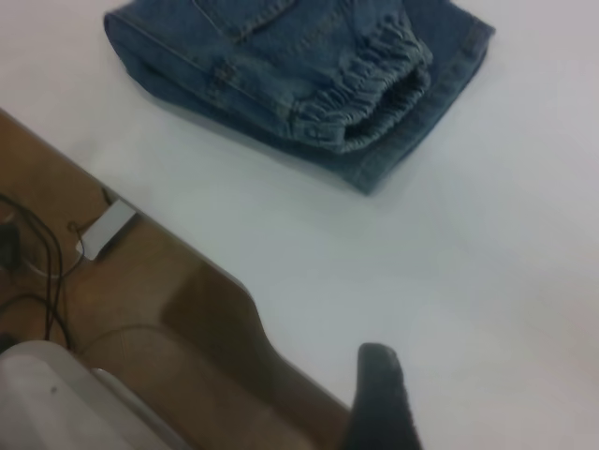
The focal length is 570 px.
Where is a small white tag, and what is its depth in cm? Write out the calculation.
Pixel: (109, 230)
Edges: (95, 220), (114, 237)
Span in pixels = √((114 − 95)² + (237 − 220)²) = 25 px
Physical span ≈ 6.2 cm
Depth = focal length × physical span / span in pixels = 570 × 6.2 / 25 = 141.4 cm
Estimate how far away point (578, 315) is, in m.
0.388
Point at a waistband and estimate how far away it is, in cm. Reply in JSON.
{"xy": [374, 93], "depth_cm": 40.5}
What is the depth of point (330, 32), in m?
0.454
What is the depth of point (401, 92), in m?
0.433
